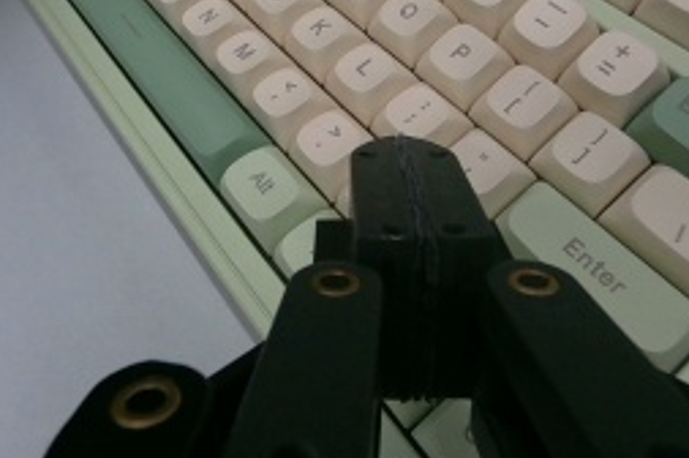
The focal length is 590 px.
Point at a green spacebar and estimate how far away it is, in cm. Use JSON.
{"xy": [211, 126], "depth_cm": 14.9}
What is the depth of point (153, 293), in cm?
15.8
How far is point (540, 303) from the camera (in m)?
0.061
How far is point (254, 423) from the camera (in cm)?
4.7
